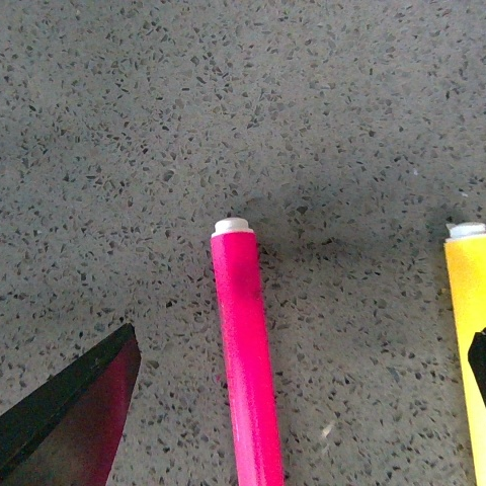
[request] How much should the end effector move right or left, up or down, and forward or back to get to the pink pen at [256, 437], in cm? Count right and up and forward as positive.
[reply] (-1.0, -4.8, 0.6)
